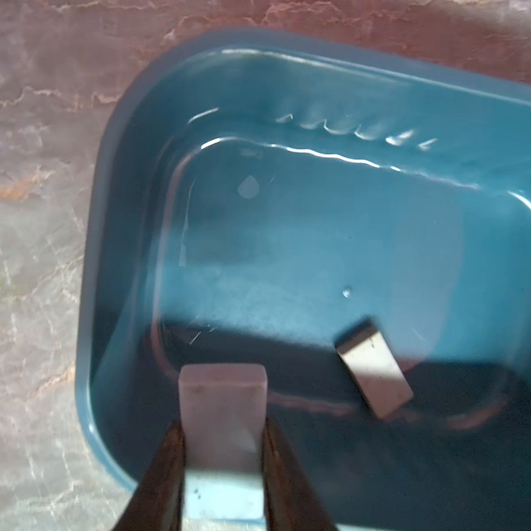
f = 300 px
[request] Quick one: is the white eraser near [367, 355] under 2 inches wide? Yes or no?
[reply] Yes.
[request] Quick one: depth of the white eraser near [367, 355] in inches?
[reply] Approx. 6.5 inches.
[request] From end to end, how long is the white eraser near [367, 355] in inches?
[reply] Approx. 1.9 inches.
